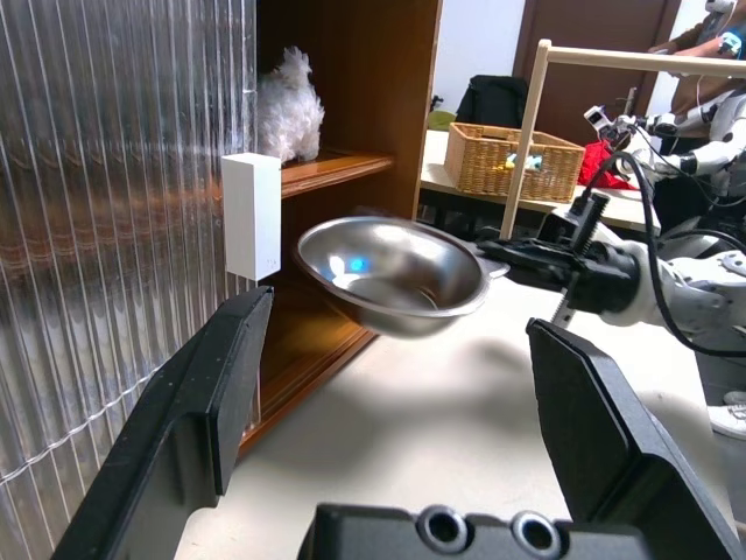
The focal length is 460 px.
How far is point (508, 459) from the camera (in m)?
0.333
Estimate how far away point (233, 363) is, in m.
0.076
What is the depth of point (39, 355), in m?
0.169
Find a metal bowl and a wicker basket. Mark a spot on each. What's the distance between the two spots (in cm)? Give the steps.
Metal bowl: at (405, 279), depth ~ 35.9 cm
Wicker basket: at (478, 154), depth ~ 110.5 cm
Gap in the image plane ~ 38.3 cm
Depth gap = 110.5 - 35.9 = 74.6 cm
Total distance = sqrt(gap in the image plane**2 + depth gap**2) = sqrt(38.3**2 + 74.6**2) = 83.9 cm
